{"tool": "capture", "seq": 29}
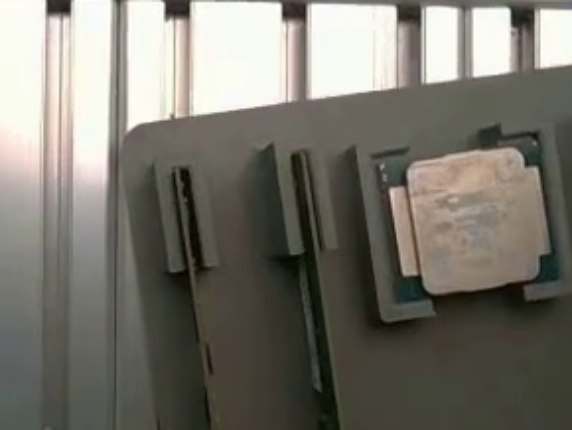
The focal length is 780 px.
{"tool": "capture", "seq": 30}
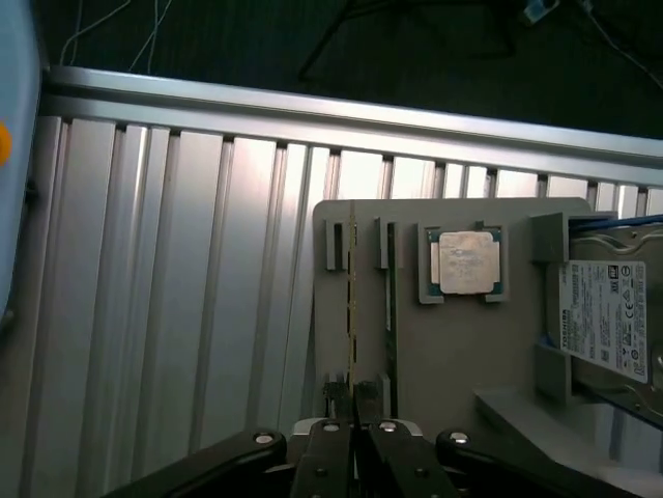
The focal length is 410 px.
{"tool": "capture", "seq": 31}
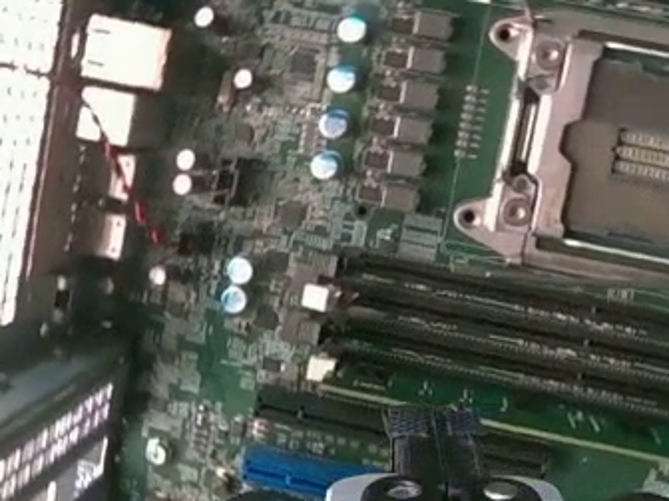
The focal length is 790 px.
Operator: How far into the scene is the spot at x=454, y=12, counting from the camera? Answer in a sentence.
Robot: The depth of the spot at x=454, y=12 is 22.7 centimeters.
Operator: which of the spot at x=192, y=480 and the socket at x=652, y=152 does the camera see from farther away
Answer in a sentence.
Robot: Looking at the spot at x=192, y=480 and the socket at x=652, y=152, the one further back is the spot at x=192, y=480.
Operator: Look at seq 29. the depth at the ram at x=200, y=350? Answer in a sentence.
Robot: The range from the camera to the ram at x=200, y=350 is 24.8 centimeters.
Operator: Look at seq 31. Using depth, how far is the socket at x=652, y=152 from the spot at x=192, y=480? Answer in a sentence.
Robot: The vector from the socket at x=652, y=152 to the spot at x=192, y=480 has a length of 17.7 centimeters.
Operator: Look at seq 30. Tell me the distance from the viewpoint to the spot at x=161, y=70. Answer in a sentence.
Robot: The distance from the camera to the spot at x=161, y=70 is 111.5 centimeters.
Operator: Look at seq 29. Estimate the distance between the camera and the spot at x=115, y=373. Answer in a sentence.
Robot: The distance from the camera to the spot at x=115, y=373 is 25.2 centimeters.
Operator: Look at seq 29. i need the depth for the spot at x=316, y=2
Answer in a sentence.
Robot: Measured from the camera, the spot at x=316, y=2 is 27.8 centimeters away.
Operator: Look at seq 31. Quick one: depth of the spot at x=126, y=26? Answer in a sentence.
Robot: Relative to the camera, the spot at x=126, y=26 sits at a depth of 21.4 centimeters.
